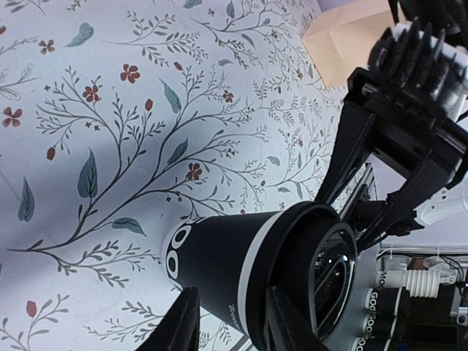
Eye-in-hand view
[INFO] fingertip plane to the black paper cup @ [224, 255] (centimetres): 3
